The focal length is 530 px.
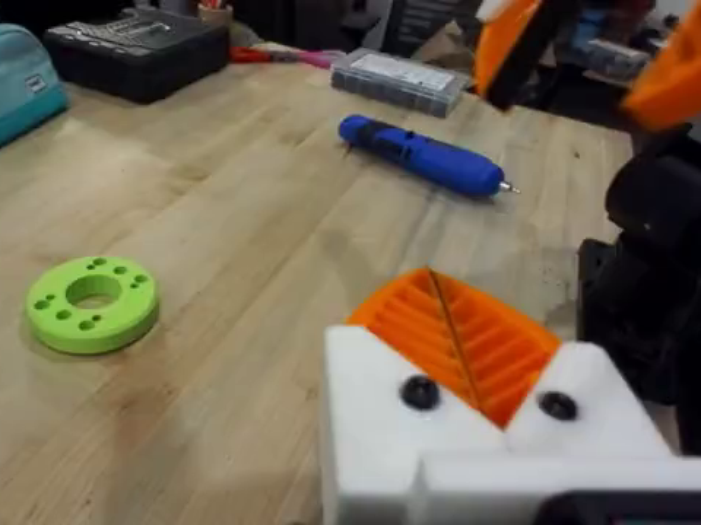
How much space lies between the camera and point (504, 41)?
0.899 ft

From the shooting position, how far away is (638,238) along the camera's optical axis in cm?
38.9

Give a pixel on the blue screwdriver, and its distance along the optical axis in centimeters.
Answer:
[422,153], 61.4 centimeters

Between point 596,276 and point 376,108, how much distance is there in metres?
0.448

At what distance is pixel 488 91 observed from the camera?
0.275 metres

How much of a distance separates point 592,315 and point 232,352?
28.2 cm

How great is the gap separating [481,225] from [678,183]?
0.752ft

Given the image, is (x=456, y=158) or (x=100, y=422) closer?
(x=100, y=422)

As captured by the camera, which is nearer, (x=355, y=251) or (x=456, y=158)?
(x=355, y=251)

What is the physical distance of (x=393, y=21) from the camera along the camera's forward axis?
68.04 inches

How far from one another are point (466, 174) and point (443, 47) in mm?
1092

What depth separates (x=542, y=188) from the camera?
26.23 inches

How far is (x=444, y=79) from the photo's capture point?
84.6 cm

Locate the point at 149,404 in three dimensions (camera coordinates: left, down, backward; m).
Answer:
(0.126, 0.090, -0.324)

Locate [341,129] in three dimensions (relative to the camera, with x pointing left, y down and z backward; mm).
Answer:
(13, -165, -661)

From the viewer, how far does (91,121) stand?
617mm

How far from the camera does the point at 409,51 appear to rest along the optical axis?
69.37 inches

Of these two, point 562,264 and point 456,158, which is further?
point 456,158

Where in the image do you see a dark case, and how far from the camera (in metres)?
[136, 54], 0.651 metres
